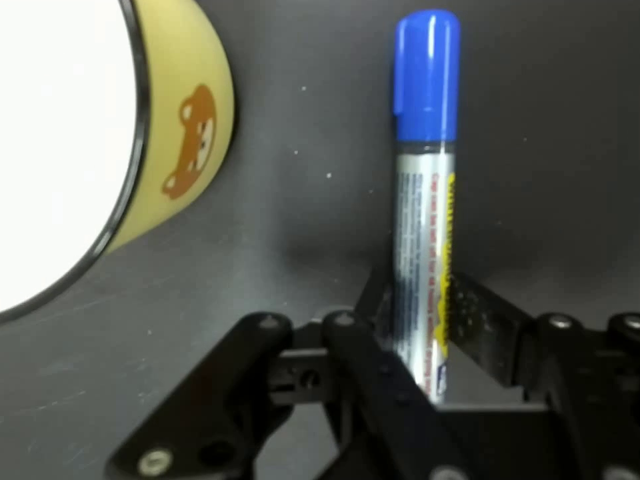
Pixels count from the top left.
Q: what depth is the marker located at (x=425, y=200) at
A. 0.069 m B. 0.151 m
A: B. 0.151 m
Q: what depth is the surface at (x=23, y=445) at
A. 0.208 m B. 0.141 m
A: A. 0.208 m
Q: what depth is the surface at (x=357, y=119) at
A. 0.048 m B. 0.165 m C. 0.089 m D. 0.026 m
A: B. 0.165 m
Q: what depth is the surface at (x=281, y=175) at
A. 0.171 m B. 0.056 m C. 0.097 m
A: A. 0.171 m
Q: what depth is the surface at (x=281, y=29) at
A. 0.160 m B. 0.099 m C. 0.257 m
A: A. 0.160 m
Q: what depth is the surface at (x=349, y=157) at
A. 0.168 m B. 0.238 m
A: A. 0.168 m
